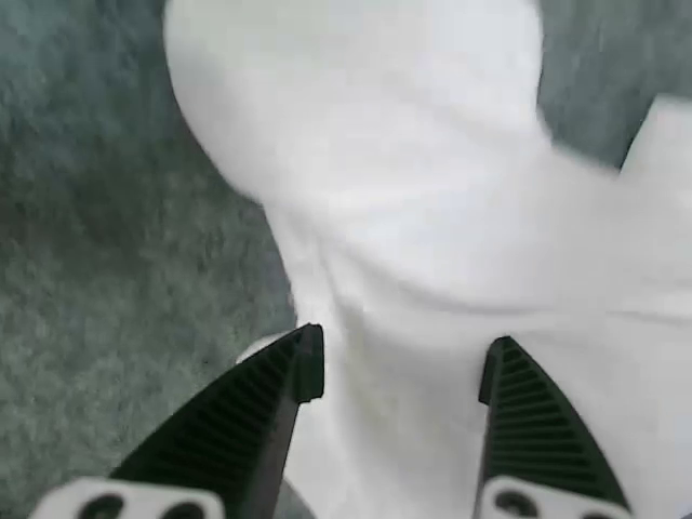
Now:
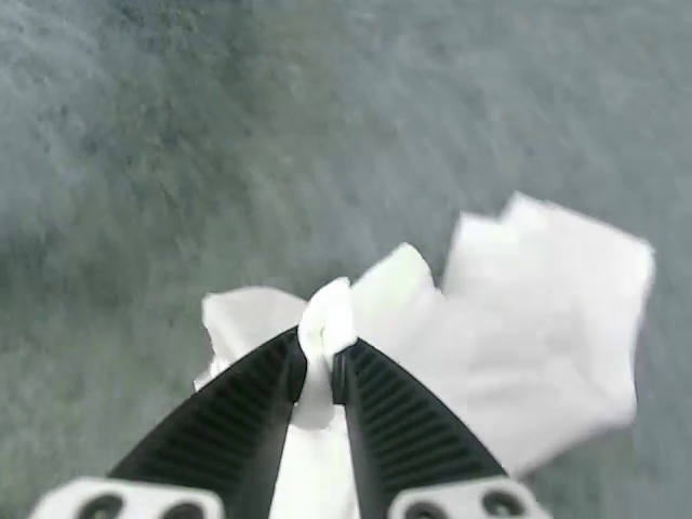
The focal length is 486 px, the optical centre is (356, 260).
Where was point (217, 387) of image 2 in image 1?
on the gripper
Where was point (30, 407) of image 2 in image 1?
[19, 378]
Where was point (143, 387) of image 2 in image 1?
[169, 355]
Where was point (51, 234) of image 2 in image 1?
[17, 125]
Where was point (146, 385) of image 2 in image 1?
[174, 352]
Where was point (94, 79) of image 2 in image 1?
out of view
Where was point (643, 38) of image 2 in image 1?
out of view
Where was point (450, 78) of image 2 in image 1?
out of view
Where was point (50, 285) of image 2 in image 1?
[25, 210]
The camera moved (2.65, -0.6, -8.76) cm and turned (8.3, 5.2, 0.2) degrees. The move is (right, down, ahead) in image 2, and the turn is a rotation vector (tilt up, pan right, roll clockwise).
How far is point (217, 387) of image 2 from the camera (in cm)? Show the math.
Same point in image 1: it moves with the camera, so can't triangulate
Estimated depth ≈ 10.3 cm
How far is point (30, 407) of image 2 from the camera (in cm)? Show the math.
Same point in image 1: (19, 378)
Lens distortion: small
Corrected for the turn = (19, 378) rotated by (-8.3, -5.2, -0.2) degrees = (-70, 469)
Parallax in x = -70 - 30 = -100 px
Pixels from centre = -70 - 356 = -426 px
Depth = (focal length · move right - pixels from centre · move ahead) / parallax = (486 · 2.65 - (-426) · (-8.76)) / (-100) = (1287.9 - 3731.76) / (-100) = -2443.86 / (-100) = 24.4 cm
